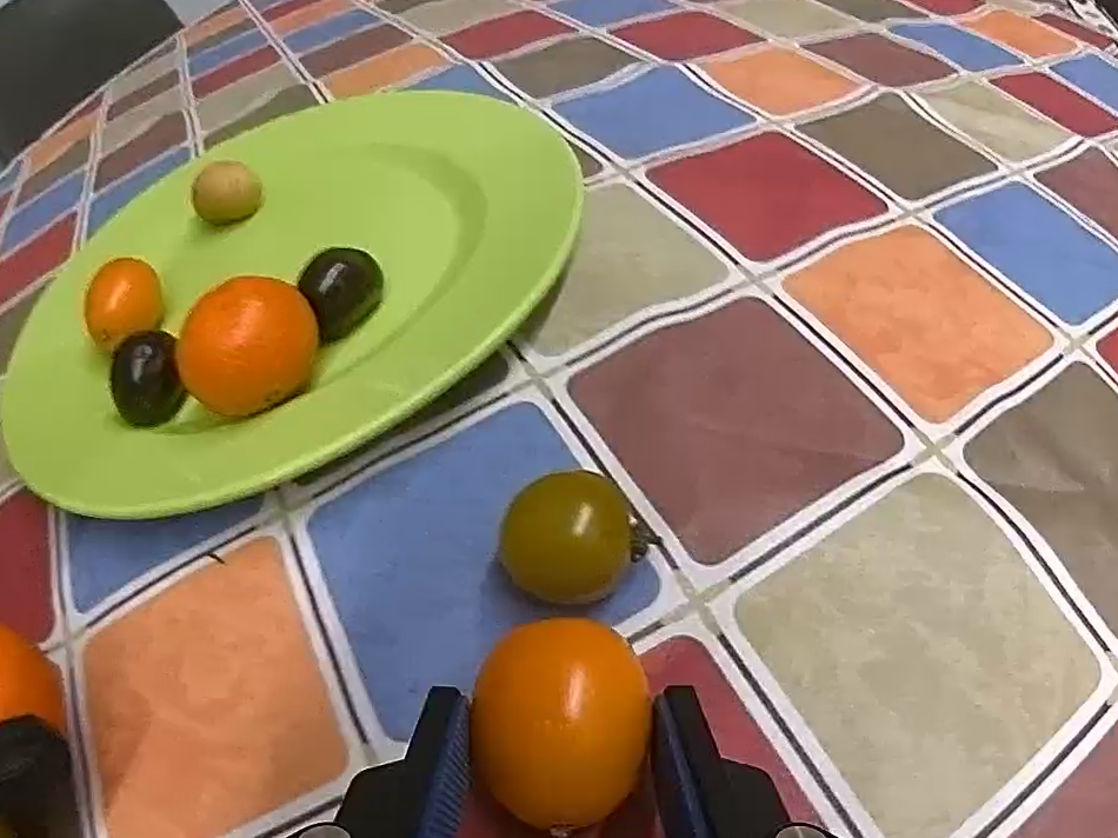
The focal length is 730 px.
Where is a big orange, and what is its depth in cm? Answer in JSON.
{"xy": [559, 700], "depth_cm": 11.3}
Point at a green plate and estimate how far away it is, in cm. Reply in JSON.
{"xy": [461, 191], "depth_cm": 23.9}
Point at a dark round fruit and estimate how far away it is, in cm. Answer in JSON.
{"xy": [147, 387], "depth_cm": 18.7}
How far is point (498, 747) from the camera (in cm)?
11.6
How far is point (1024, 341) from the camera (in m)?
0.184
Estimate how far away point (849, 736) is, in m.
0.133
